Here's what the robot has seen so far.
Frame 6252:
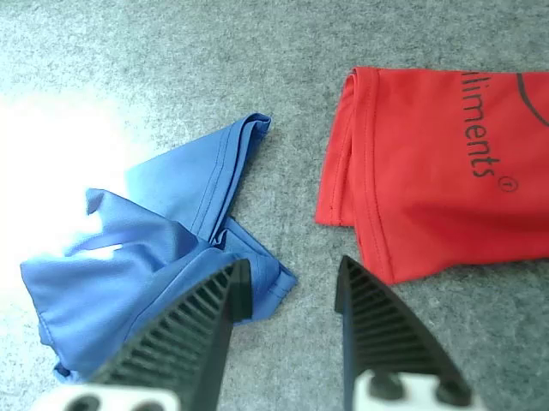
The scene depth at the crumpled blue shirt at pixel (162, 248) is 27 centimeters.
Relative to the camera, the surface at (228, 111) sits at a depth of 33 centimeters.
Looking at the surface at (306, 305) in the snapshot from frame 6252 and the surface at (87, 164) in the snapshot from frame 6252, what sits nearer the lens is the surface at (306, 305) in the snapshot from frame 6252.
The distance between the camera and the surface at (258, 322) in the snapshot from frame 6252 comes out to 28 centimeters.
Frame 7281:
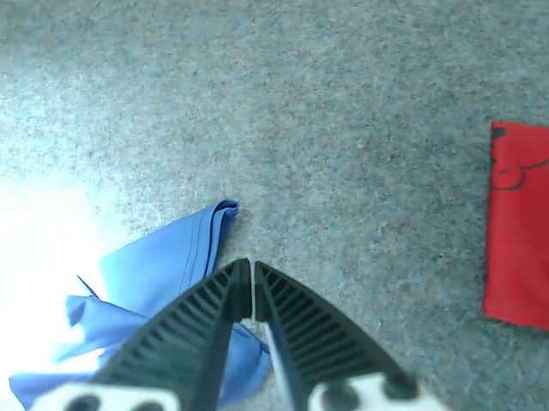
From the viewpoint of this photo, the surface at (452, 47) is 33 centimeters away.
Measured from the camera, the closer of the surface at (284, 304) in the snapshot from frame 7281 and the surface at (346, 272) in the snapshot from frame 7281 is the surface at (284, 304) in the snapshot from frame 7281.
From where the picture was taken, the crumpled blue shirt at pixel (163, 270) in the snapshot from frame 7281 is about 32 centimeters away.
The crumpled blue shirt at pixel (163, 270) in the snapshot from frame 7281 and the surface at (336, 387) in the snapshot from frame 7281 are 27 centimeters apart.
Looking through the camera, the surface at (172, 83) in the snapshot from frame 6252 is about 35 centimeters away.
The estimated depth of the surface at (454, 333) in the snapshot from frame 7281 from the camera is 29 centimeters.
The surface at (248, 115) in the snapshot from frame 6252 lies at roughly 30 centimeters from the camera.
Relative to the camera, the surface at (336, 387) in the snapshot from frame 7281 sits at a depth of 8 centimeters.
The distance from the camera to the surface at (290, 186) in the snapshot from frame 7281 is 33 centimeters.
